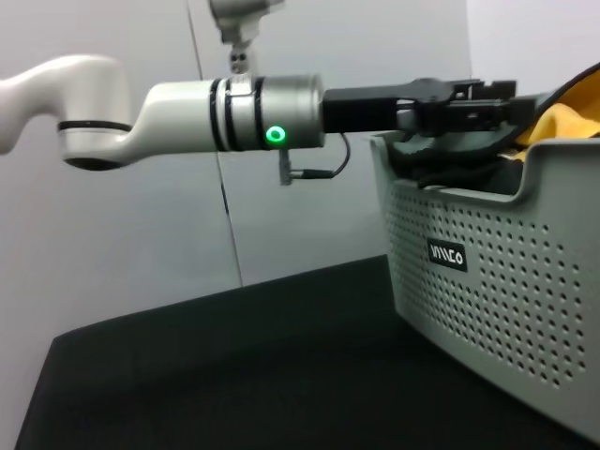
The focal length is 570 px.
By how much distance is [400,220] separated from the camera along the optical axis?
0.525 meters

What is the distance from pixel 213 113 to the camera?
15.87 inches

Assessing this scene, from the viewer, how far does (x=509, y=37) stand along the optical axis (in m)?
0.759

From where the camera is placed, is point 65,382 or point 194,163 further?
point 194,163

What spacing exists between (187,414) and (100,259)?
1.040 ft

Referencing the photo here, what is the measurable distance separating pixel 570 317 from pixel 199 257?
1.715 feet

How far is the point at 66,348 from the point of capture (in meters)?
0.672

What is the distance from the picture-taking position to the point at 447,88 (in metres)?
0.400

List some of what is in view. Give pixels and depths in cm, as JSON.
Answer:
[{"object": "towel", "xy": [563, 123], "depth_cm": 41.0}, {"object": "box", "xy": [488, 272], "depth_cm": 40.2}]

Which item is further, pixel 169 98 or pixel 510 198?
pixel 169 98

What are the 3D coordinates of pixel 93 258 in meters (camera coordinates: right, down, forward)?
(-0.272, 0.040, 0.729)

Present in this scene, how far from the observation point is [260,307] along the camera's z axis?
694 mm

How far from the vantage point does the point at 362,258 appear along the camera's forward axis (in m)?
0.826

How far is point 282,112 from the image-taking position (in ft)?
1.318

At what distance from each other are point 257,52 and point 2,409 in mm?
558

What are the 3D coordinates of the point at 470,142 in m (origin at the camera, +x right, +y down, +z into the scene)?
(0.125, -0.064, 0.436)

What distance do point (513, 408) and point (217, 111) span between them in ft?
0.991

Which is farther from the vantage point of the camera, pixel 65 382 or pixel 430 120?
pixel 65 382
